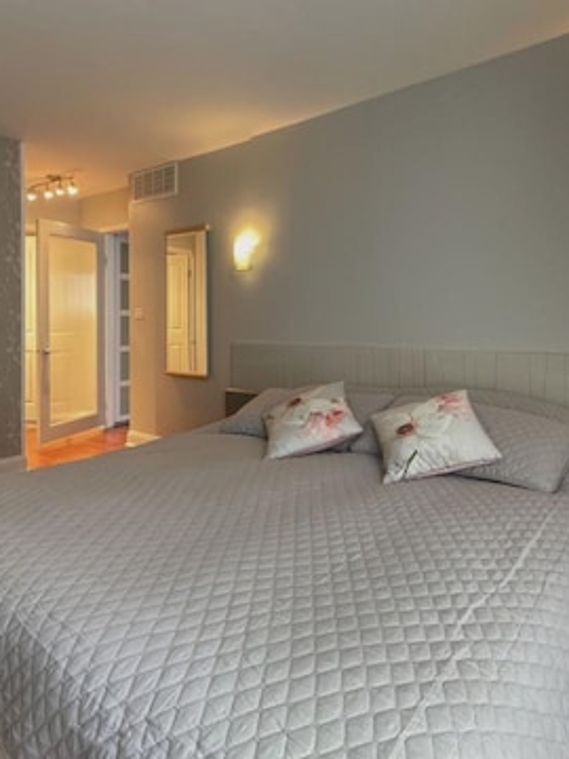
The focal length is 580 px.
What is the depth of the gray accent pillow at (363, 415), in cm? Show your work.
Opposite edges: (373, 390), (373, 455)
Actual size ≈ 28.9 cm
Size in pixels = 455 - 390 = 65 px
Depth = focal length · actual size / size in pixels = 580 · 28.9 / 65 = 257.9 cm
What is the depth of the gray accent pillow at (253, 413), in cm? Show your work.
Opposite edges: (236, 434), (294, 389)
Actual size ≈ 35.8 cm
Size in pixels = √((294 - 236)² + (434 - 389)²) = 73 px
Depth = focal length · actual size / size in pixels = 580 · 35.8 / 73 = 284.4 cm
